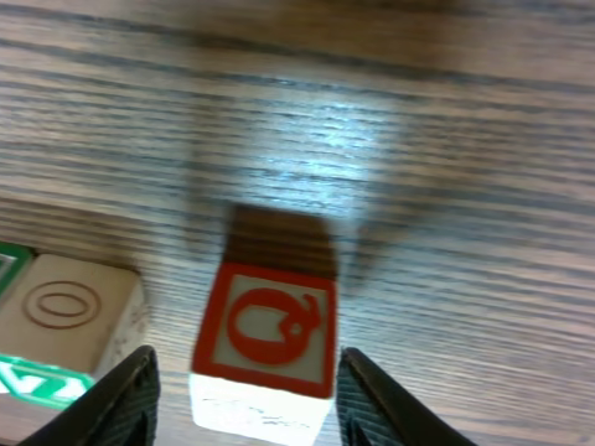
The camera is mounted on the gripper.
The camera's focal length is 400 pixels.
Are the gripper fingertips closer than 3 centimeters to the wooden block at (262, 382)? yes
